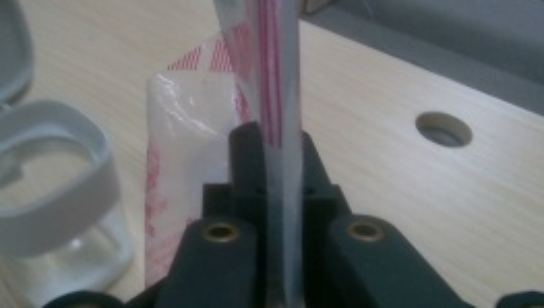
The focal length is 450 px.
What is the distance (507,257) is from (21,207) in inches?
12.43

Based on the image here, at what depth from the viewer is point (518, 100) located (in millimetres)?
1743

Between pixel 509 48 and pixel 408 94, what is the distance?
5.888 feet

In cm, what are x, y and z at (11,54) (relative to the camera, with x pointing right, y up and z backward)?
(-14.8, 5.6, -23.8)

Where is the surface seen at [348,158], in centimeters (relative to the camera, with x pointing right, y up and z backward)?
(6.4, -0.3, -39.6)

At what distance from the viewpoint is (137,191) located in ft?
1.12

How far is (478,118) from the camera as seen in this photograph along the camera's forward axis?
1.491 ft

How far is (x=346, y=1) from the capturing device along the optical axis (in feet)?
7.13

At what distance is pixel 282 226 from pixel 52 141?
0.704 feet

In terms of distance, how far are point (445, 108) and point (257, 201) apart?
42.0 centimetres

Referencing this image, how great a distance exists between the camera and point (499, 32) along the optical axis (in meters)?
2.08

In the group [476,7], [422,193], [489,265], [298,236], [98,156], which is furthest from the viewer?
[476,7]

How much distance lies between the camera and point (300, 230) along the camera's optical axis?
80 mm

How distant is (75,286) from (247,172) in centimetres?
22.7

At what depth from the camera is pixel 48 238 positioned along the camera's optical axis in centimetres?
21.6

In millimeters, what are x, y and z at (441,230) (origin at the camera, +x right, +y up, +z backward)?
(123, -56, -350)

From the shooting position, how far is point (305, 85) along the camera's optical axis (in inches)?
18.40

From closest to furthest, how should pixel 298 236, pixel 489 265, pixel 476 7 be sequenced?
pixel 298 236 → pixel 489 265 → pixel 476 7

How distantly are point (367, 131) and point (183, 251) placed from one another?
37.3cm

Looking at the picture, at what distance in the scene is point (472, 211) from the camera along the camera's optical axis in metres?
0.37

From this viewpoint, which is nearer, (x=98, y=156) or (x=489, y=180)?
(x=98, y=156)

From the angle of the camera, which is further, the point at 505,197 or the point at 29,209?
the point at 505,197

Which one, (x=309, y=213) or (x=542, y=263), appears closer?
(x=309, y=213)
